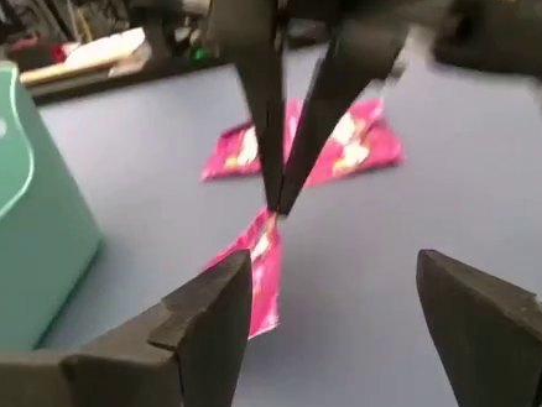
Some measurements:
In the photo, does the magenta-pink candy packet near (259, 239) appear to the left of the hand? (yes/no) Yes.
which way to nudge the arm for the green bin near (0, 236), left or right
Tell me briefly. Left!
How much farther forward along the tool axis is the magenta-pink candy packet near (259, 239) than the fingertips? Answer in a sentence. That'd be 6.0cm.
Would the green bin remain out ahead of the end effector after it moves 4.8cm forward? (yes/no) Yes.
